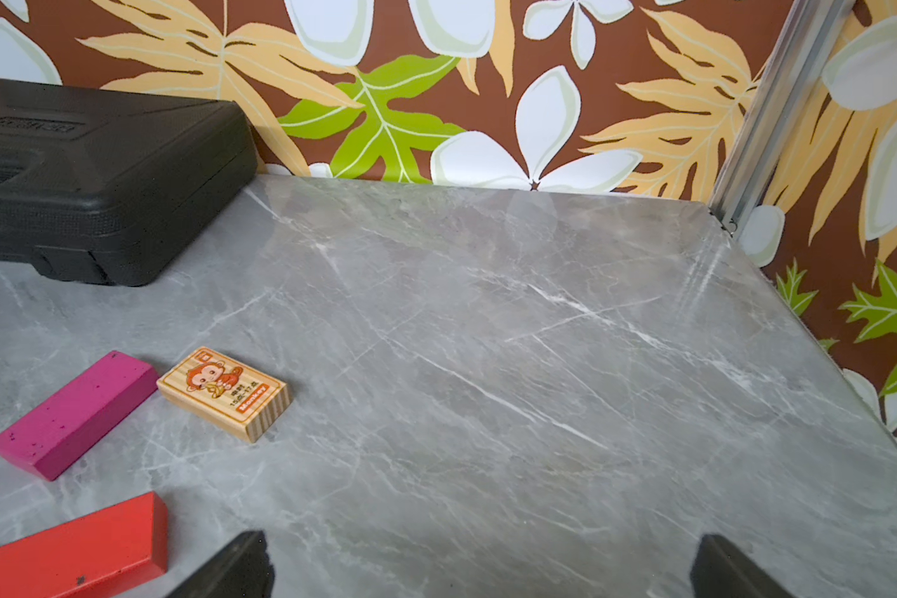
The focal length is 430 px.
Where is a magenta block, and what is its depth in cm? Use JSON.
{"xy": [74, 415], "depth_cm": 20.5}
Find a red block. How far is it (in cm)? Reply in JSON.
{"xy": [55, 567], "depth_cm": 16.0}
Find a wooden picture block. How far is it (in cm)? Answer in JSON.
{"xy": [225, 393], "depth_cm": 22.1}
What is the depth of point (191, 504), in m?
0.194
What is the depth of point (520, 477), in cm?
21.7
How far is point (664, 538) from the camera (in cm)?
20.1
